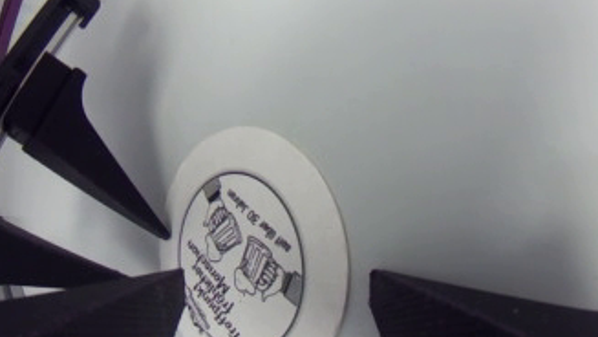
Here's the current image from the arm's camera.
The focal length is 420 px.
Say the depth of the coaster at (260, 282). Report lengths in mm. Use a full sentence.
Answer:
The depth of the coaster at (260, 282) is 144 mm.
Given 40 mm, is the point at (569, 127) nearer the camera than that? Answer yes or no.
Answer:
no
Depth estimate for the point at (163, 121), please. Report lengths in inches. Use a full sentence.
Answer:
The point at (163, 121) lies at roughly 7.5 in from the camera.
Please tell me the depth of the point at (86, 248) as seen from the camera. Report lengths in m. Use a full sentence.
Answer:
Relative to the camera, the point at (86, 248) sits at a depth of 0.247 m.
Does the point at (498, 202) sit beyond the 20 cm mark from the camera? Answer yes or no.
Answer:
no
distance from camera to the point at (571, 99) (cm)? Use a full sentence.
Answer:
The camera is separated from the point at (571, 99) by 8.5 cm.
